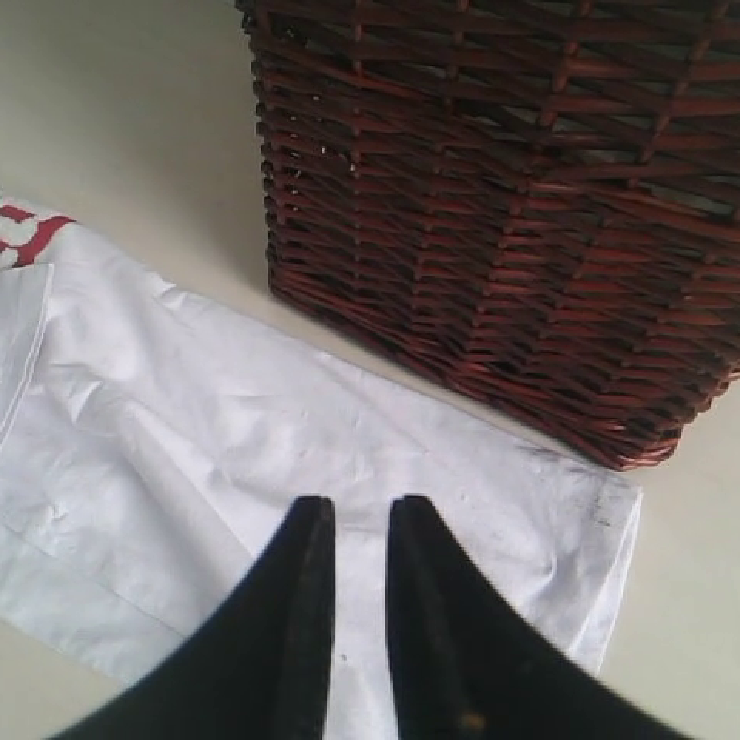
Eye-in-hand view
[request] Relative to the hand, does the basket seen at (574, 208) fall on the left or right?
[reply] Right.
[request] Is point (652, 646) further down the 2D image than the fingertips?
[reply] Yes.
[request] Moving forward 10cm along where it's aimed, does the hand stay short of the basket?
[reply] Yes.
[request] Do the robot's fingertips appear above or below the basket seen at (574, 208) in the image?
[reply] Below.
